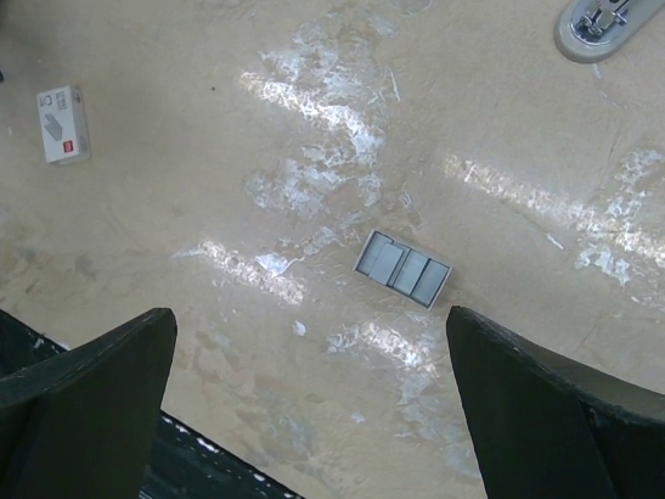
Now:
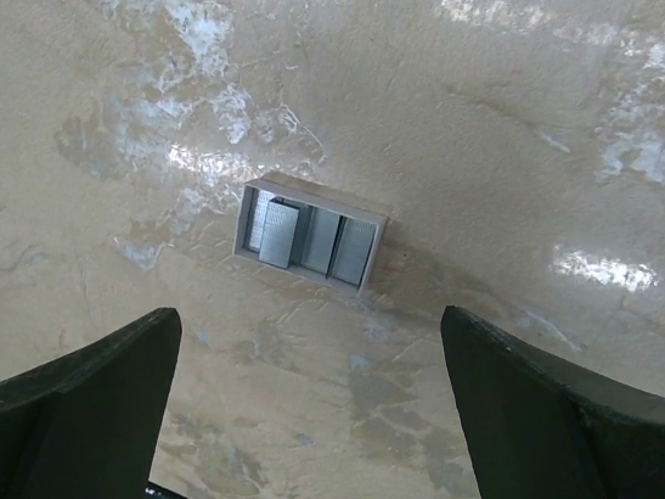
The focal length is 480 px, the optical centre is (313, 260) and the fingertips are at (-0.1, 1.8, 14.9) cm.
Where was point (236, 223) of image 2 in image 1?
[354, 253]
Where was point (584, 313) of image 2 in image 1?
[560, 346]
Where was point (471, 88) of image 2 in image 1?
[514, 204]
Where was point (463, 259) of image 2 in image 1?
[493, 301]
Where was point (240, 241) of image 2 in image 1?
[356, 264]
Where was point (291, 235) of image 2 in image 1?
[393, 266]
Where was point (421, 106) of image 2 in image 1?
[484, 208]
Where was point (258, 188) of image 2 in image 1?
[379, 232]
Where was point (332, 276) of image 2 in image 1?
[412, 298]
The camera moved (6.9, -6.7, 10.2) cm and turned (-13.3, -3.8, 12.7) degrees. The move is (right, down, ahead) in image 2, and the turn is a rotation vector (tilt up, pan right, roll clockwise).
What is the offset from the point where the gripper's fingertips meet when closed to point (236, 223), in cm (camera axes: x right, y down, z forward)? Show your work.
Same point in image 1: (354, 253)
Lens distortion: small
With the camera's turn undone = (354, 253) rotated by (13.3, 3.8, -12.7) degrees = (373, 126)
Shift in x = 373 - 236 = 137 px
Pixels from centre = 373 - 313 = 60 px
Depth = (focal length × move right - pixels from centre × move ahead) / shift = (480 × 6.9 - 60 × 10.2) / 137 = (3312 - 612) / 137 = 2700 / 137 = 19.7 cm
Right of the camera = (x - centre x) × depth / focal length = (236 - 313) × 19.7 / 480 = -3.2 cm
Down from the camera = (y - centre y) × depth / focal length = (223 - 260) × 19.7 / 480 = -1.5 cm
From the fingertips = (right, down, depth) - fingertips = (-3.2, -1.5, 19.7) - (-0.1, 1.8, 14.9) = (-3.1, -3.3, 4.8) cm
Between the fingers? no
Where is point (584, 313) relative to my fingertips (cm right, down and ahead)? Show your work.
Same point in image 1: (560, 346)
Lens distortion: small
With the camera's turn undone = (560, 346) rotated by (13.3, 3.8, -12.7) degrees = (602, 174)
Shift in y = 174 - 313 = -139 px
Pixels from centre = 174 - 260 = -86 px
Depth = (focal length × move down - pixels from centre × move ahead) / shift = (480 × (-6.7) - (-86) × 10.2) / (-139) = (-3216 - (-877.2)) / (-139) = -2338.8 / (-139) = 16.8 cm
Right of the camera = (x - centre x) × depth / focal length = (584 - 313) × 16.8 / 480 = 9.5 cm
Down from the camera = (y - centre y) × depth / focal length = (313 - 260) × 16.8 / 480 = 1.9 cm
From the fingertips = (right, down, depth) - fingertips = (9.5, 1.9, 16.8) - (-0.1, 1.8, 14.9) = (9.6, 0.1, 1.9) cm
Between the fingers? no
